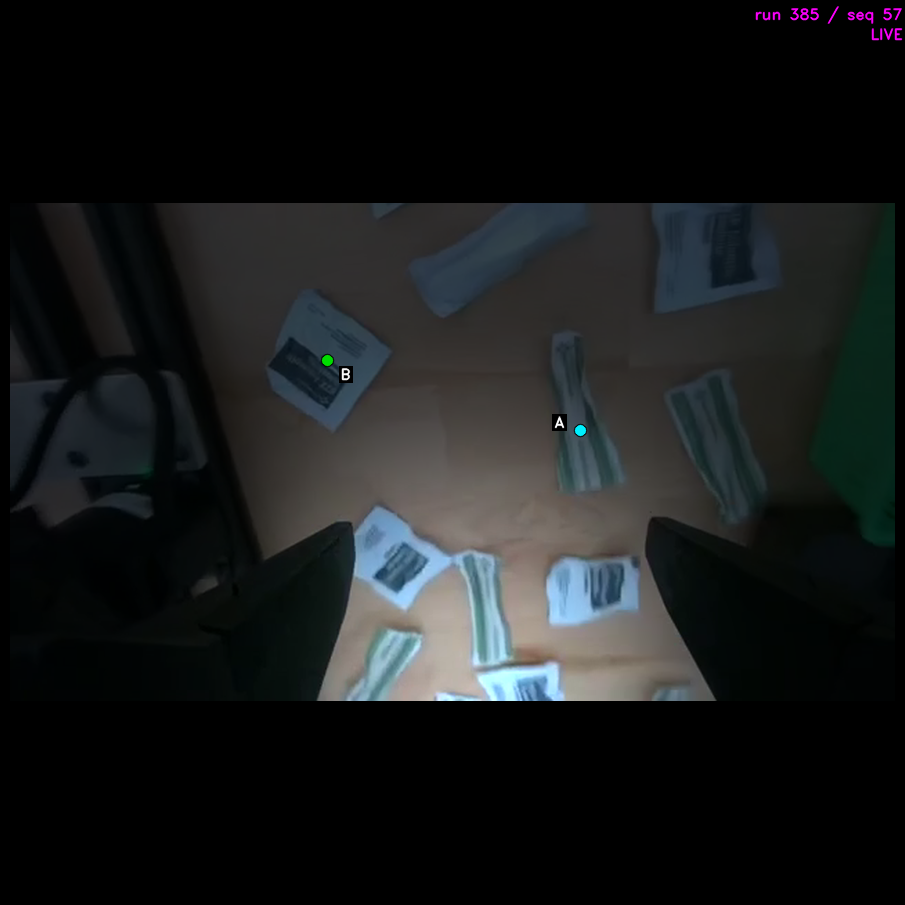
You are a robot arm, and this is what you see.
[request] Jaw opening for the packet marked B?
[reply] 4.8 cm.
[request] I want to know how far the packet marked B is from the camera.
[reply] 21.7 cm.
